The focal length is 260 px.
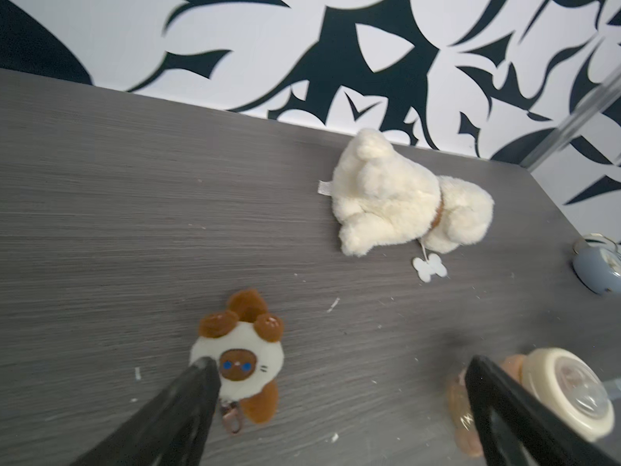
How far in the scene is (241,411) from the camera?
0.234 meters

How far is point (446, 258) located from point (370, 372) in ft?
0.734

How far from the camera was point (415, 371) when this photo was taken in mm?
289

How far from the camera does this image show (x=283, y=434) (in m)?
0.234

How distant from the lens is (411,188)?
302 millimetres

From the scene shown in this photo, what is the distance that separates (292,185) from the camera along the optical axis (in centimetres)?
40.7

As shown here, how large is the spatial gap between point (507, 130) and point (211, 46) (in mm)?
709

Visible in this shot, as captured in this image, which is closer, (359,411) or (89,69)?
(359,411)

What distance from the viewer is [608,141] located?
575mm

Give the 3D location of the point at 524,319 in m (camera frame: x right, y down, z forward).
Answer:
(0.331, 0.126, 0.373)

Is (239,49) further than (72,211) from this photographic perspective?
Yes

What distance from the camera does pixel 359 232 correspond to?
0.319 metres

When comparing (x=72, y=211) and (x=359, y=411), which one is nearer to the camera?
(x=359, y=411)

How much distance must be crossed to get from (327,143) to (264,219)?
0.224 m

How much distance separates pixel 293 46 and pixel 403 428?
517 millimetres

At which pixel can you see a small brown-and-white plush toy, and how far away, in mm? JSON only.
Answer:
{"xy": [240, 364], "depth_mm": 220}

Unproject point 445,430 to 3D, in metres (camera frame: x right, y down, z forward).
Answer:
(0.141, 0.192, 0.263)

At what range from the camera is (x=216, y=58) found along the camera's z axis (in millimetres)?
426
